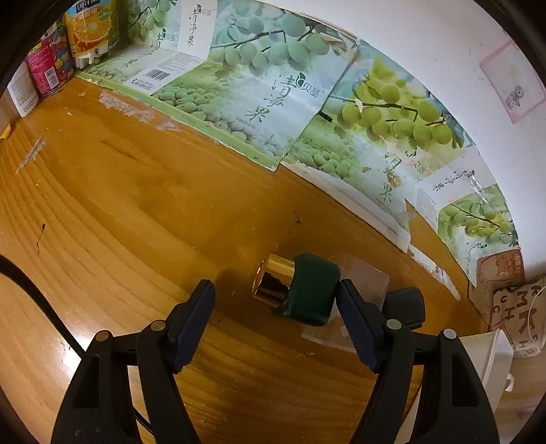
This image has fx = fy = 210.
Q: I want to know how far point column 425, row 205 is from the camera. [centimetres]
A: ~22.1 centimetres
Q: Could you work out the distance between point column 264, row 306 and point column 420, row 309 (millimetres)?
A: ~137 millimetres
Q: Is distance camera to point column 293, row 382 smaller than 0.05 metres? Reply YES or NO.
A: NO
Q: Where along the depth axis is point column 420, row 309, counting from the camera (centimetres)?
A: ~14.1 centimetres
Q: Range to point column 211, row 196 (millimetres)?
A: ~145 millimetres
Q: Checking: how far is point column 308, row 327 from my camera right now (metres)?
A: ~0.133 metres
